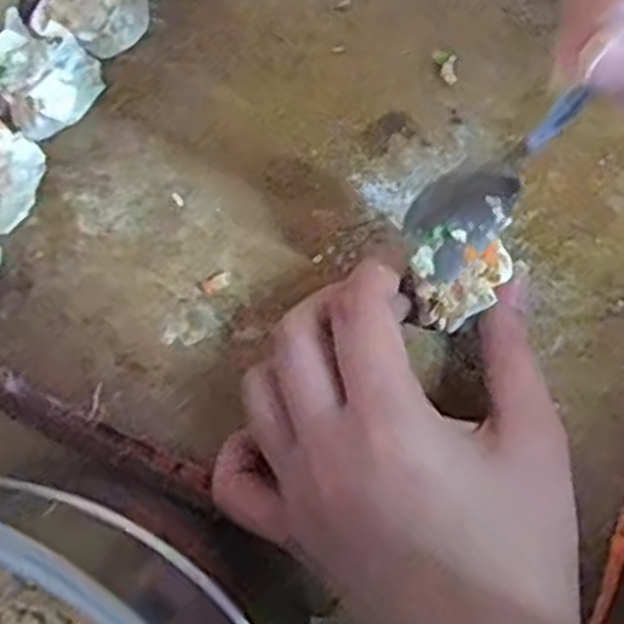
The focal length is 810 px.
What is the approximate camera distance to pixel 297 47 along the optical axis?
1.024ft

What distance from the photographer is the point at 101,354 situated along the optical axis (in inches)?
12.16

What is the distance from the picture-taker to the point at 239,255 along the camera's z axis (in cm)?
30.7

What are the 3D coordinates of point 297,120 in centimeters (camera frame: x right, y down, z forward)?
(-0.6, -7.4, 31.0)

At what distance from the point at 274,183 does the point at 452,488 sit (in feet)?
0.437

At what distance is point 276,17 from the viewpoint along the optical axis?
313 millimetres

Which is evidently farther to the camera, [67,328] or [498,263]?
[67,328]

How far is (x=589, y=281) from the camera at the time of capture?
0.956 ft

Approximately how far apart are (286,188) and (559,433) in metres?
0.133

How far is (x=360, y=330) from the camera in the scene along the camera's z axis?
0.255m

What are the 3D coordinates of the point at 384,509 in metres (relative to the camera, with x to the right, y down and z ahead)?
(0.022, 0.055, 0.240)

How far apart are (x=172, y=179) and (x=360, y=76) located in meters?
0.082

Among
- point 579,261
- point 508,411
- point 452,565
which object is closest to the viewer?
point 452,565

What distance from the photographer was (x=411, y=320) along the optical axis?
295 millimetres

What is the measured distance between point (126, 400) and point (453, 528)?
0.425 ft

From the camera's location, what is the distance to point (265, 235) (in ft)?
1.008

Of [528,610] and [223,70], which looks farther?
[223,70]

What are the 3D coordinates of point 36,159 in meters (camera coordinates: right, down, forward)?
(-0.102, -0.058, 0.317)

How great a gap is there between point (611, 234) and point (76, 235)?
7.84 inches

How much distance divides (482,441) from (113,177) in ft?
0.551

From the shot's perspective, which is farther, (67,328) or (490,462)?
(67,328)

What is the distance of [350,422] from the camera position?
0.811 feet

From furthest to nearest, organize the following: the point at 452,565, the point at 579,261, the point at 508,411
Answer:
the point at 579,261 > the point at 508,411 > the point at 452,565
